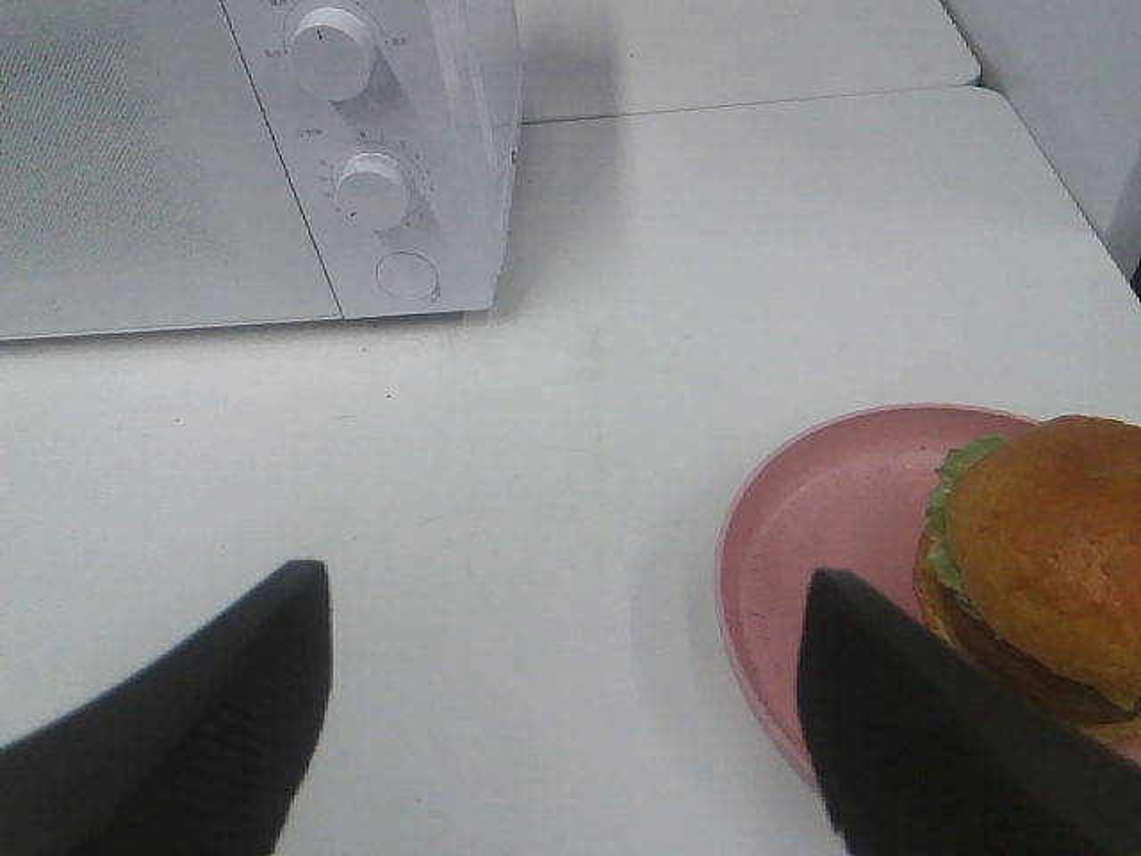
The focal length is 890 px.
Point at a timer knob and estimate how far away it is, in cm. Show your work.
Position in the image: (375, 186)
Edge pixels: (336, 192), (412, 192)
Apparent size = 412 - 336 = 76 px
Real size ≈ 3.8 cm
Depth = focal length × real size / apparent size = 890 × 3.8 / 76 = 44.5 cm
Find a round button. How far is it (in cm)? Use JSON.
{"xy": [330, 45], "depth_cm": 39.4}
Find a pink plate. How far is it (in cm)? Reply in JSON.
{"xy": [838, 500], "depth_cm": 41.7}
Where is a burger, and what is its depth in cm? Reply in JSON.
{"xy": [1027, 560], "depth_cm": 26.7}
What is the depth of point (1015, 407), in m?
0.457
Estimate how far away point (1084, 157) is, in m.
0.559
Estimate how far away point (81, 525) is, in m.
0.467
